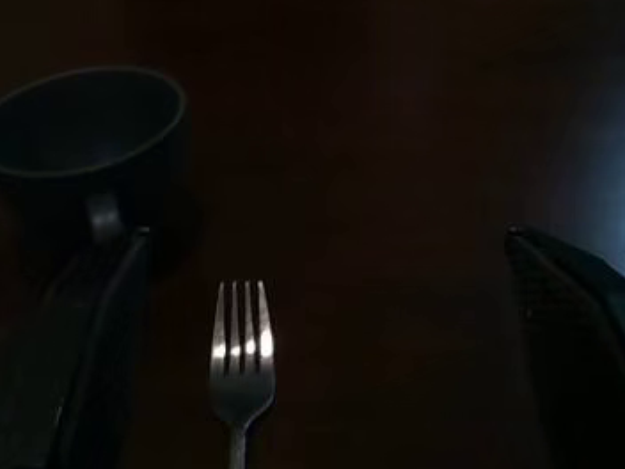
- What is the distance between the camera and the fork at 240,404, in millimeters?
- It's roughly 251 mm from the lens.
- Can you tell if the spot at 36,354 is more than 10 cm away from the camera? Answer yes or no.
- no
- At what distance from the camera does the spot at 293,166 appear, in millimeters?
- About 374 mm.
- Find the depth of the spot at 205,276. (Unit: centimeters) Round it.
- I'd say 31 cm.
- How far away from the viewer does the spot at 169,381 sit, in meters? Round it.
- Estimated at 0.26 m.
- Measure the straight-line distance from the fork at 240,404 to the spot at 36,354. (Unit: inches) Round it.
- Around 7 in, point to point.
